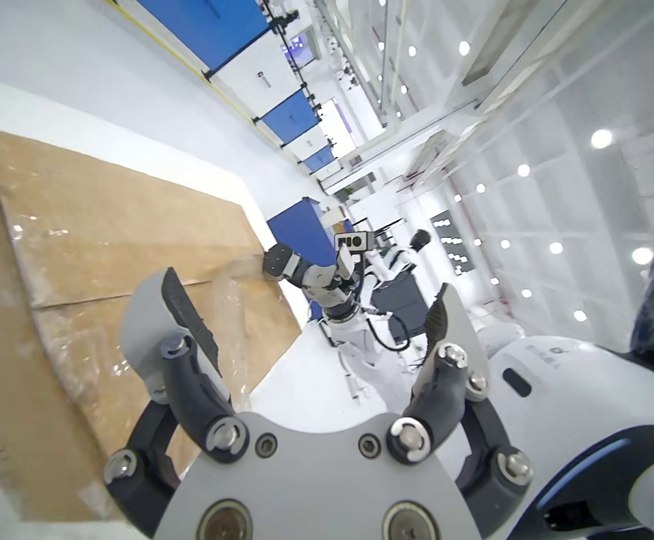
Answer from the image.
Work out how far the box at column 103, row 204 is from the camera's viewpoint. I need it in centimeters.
17.7 centimeters.
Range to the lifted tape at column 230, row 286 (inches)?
10.6 inches.
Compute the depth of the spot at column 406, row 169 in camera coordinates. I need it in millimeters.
7448 millimeters.
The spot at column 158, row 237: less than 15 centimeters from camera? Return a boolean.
False
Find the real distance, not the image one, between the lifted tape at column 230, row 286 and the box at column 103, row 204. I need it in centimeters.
13.0 centimeters.
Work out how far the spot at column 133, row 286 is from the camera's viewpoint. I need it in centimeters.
17.4 centimeters.
